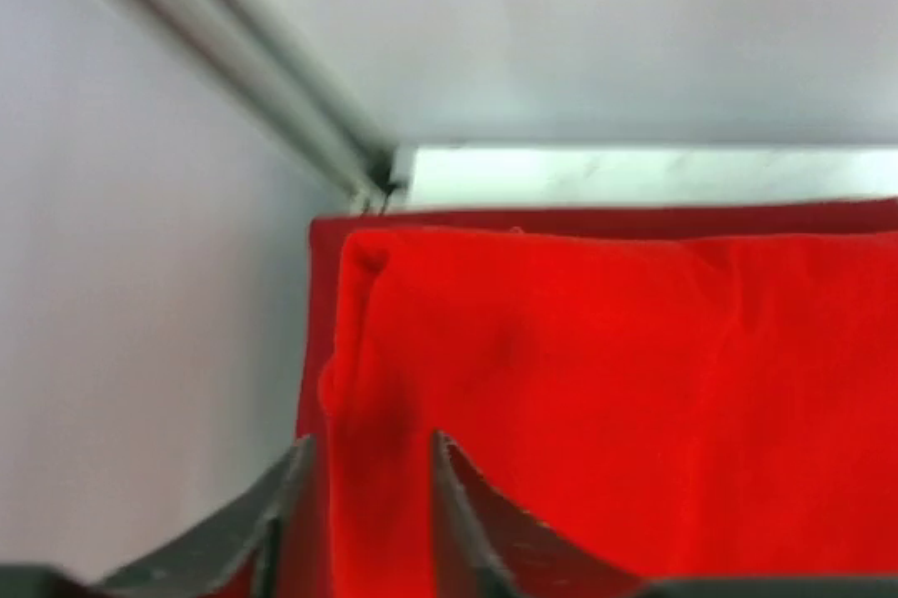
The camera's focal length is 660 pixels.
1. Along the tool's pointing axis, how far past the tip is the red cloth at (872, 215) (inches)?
4.3 inches more.
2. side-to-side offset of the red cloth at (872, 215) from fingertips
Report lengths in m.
Looks like 0.178 metres right.
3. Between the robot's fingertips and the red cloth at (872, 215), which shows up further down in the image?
In the image, the robot's fingertips appear further down.
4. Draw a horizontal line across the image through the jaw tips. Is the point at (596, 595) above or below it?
The point at (596, 595) appears below the jaw tips in the image.
